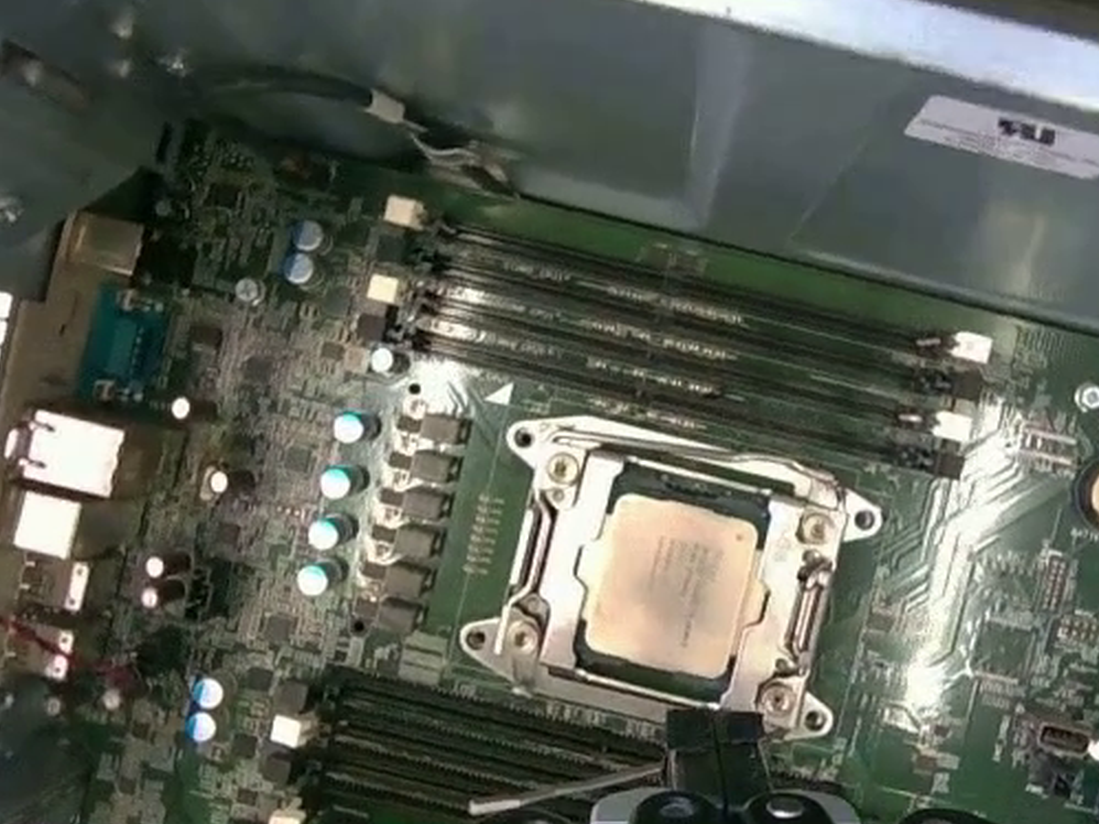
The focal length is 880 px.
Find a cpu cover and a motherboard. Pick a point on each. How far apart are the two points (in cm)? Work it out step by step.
Cpu cover: pixel (804, 600), depth ≈ 23.0 cm
Motherboard: pixel (994, 600), depth ≈ 23.6 cm
Gap across the image ≈ 5.3 cm
Depth gap = 23.6 - 23.0 = 0.6 cm
Distance = sqrt(gap across the image^2 + depth gap^2) = sqrt(5.3^2 + 0.6^2) = 5.3 cm
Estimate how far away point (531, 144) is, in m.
0.202
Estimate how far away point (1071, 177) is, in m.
0.136
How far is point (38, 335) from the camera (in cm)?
20.7
